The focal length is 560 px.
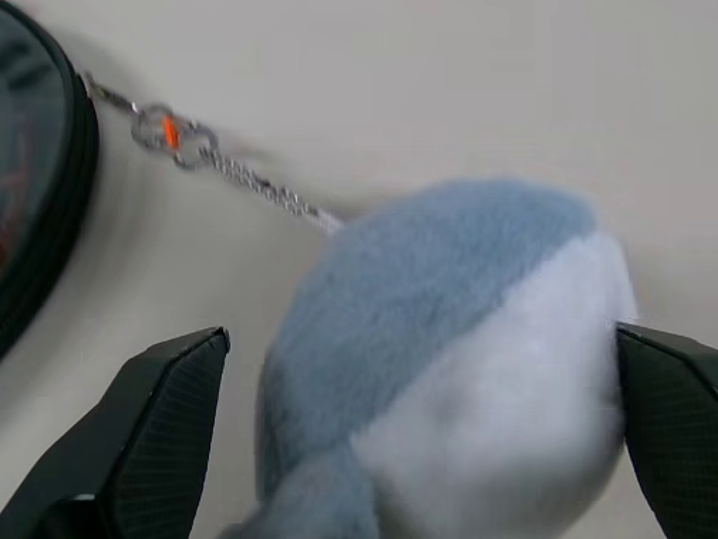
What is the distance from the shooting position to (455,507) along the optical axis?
0.268 ft

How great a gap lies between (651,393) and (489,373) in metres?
0.023

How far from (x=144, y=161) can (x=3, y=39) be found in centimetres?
6.3

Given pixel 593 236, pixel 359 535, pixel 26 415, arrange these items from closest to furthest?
pixel 359 535 < pixel 593 236 < pixel 26 415

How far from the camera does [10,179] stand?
6.32 inches

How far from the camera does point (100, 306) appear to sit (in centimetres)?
16.0

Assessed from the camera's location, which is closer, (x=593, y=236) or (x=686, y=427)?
(x=686, y=427)

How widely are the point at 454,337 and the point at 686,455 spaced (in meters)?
0.036

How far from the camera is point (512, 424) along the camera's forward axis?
0.084 metres

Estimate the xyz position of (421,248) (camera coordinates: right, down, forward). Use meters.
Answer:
(0.011, -0.004, 0.102)

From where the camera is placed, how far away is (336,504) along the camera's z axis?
74 mm

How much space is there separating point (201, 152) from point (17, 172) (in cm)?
5.4

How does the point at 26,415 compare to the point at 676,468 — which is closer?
the point at 676,468

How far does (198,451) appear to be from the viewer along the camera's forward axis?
79 millimetres

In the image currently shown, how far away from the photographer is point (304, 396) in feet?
0.283

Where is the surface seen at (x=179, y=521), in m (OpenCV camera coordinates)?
(-0.024, 0.034, 0.073)

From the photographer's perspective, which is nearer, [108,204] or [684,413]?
[684,413]

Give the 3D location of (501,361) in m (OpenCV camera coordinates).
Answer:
(0.022, 0.014, 0.086)

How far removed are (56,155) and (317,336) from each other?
120 mm

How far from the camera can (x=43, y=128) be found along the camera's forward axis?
169mm

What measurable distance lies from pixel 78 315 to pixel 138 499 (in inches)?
4.34

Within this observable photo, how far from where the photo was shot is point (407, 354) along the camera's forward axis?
0.086 m

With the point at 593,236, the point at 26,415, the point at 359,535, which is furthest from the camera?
the point at 26,415
